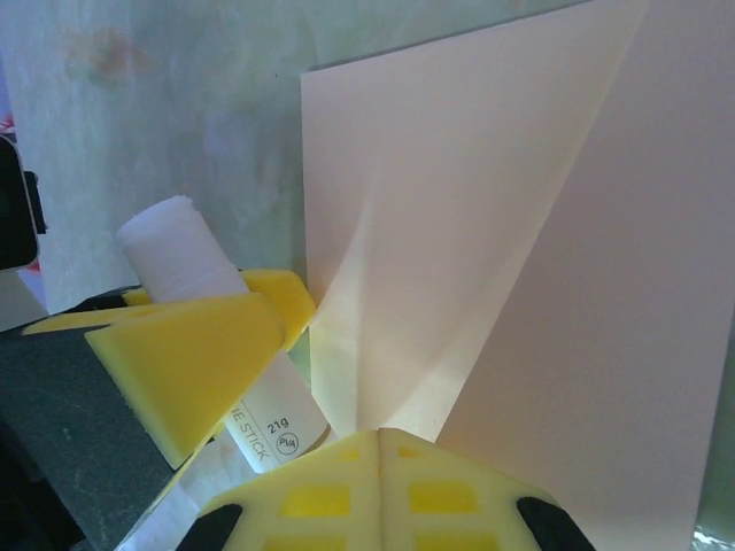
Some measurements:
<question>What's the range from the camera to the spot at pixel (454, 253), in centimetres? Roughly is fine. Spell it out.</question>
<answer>Eleven centimetres</answer>
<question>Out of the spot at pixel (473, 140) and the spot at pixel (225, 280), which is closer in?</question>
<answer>The spot at pixel (473, 140)</answer>
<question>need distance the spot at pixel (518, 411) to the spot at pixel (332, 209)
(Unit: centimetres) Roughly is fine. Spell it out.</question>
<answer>Eight centimetres</answer>
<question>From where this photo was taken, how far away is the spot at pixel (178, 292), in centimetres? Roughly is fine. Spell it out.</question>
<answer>Twelve centimetres</answer>
